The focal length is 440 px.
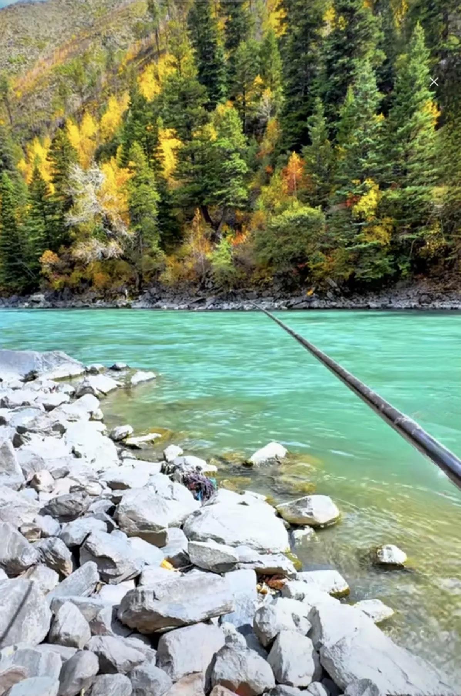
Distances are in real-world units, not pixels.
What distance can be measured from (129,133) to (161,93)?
9188 mm

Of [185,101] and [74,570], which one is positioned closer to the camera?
[74,570]

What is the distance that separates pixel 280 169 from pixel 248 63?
56.1ft

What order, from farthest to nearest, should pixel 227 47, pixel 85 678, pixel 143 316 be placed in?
pixel 227 47
pixel 143 316
pixel 85 678

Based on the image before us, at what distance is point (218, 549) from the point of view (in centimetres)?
288

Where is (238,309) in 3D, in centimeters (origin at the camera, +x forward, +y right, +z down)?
(2823, 52, -249)

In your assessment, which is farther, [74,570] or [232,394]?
[232,394]

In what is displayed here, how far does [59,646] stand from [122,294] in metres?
36.1

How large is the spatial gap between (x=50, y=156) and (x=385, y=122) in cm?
3181

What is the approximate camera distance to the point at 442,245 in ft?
83.0

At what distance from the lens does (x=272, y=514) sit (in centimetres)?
350

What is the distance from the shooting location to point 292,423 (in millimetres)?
6262

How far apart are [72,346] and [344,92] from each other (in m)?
31.1

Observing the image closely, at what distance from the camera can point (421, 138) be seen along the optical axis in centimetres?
2503

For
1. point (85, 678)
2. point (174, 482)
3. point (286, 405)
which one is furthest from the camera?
point (286, 405)

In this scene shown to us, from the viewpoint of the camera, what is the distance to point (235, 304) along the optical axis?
95.7 feet

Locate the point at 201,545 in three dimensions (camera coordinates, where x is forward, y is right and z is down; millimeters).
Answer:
(2900, -195, 1315)

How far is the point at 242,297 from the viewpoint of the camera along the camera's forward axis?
30.4m

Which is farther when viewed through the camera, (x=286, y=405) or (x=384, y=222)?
(x=384, y=222)

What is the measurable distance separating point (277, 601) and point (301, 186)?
109ft

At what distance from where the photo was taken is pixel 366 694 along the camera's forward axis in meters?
1.79

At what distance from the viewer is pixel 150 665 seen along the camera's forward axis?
1.87 meters

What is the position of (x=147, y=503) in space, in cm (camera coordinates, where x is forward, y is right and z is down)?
(328, -62, 117)
